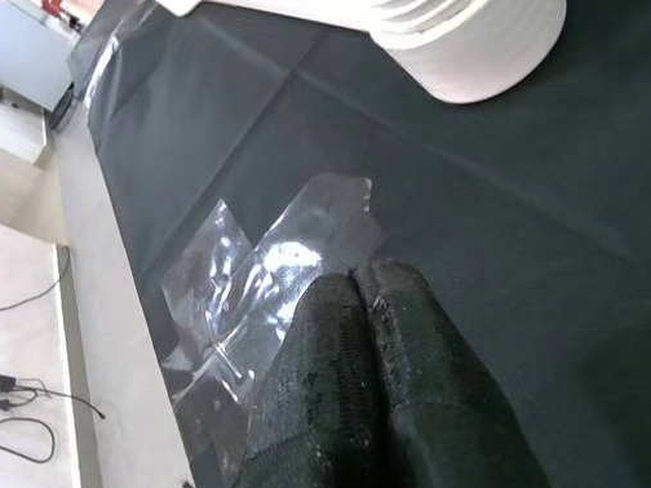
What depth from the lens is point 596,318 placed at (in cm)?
12.1

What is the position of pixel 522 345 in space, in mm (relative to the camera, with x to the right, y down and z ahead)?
(49, 25, 131)

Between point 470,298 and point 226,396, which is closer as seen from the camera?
point 470,298

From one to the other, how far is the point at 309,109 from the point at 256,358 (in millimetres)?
114

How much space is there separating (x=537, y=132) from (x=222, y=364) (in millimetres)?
136

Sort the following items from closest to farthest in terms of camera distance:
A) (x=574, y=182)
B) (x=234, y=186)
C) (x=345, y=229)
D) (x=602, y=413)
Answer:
1. (x=602, y=413)
2. (x=574, y=182)
3. (x=345, y=229)
4. (x=234, y=186)

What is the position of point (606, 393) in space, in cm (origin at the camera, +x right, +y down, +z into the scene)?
(6.1, 3.2, 11.4)

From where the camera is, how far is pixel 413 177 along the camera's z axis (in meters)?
0.176

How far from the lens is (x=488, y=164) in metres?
0.158

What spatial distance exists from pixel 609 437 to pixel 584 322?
0.025 metres

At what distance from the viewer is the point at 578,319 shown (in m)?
0.124

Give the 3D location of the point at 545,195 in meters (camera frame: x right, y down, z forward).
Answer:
(0.060, -0.013, 0.142)

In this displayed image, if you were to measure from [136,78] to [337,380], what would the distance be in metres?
0.408

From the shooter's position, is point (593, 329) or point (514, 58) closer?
point (593, 329)

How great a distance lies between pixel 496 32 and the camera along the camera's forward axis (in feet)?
0.451

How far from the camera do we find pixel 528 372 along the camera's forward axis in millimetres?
127

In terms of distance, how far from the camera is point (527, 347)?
0.130m

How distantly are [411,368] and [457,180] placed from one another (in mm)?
109

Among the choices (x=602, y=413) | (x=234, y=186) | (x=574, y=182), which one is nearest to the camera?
(x=602, y=413)

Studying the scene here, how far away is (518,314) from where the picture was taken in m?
0.134

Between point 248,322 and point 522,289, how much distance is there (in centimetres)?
10.2

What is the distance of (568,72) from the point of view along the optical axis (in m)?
0.150

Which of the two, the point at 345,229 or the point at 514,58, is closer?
the point at 514,58
